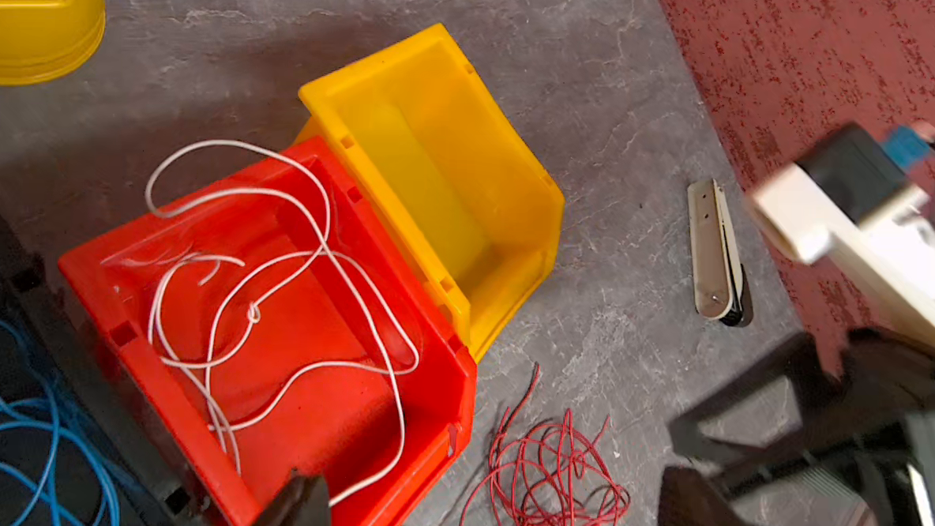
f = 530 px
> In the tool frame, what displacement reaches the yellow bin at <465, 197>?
Left 0.9 in, then down 3.8 in, then forward 11.9 in
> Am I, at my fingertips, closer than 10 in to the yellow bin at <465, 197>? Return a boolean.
False
